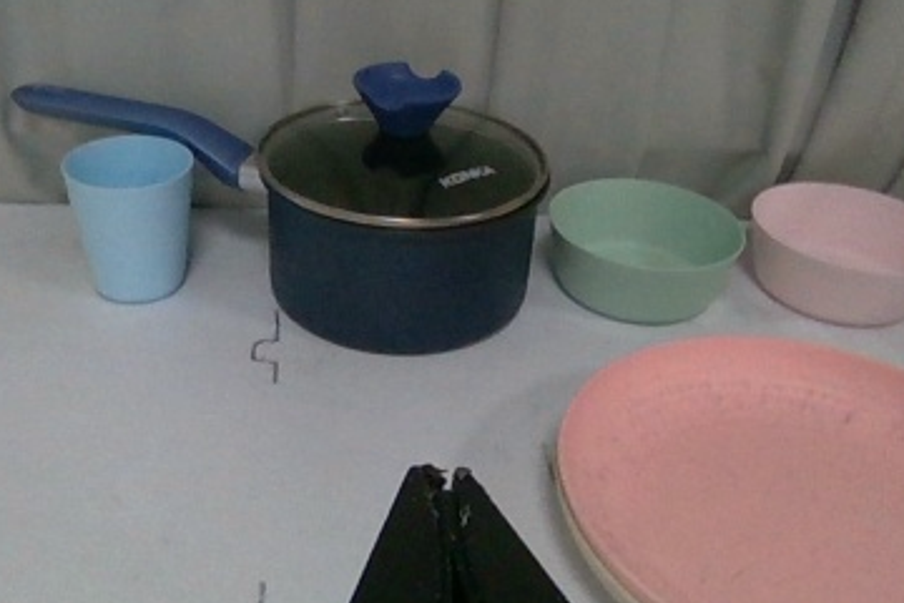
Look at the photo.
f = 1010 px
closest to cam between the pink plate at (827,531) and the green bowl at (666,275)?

The pink plate.

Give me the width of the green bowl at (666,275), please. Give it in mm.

114 millimeters.

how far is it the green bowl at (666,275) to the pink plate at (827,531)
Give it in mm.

171 millimeters.

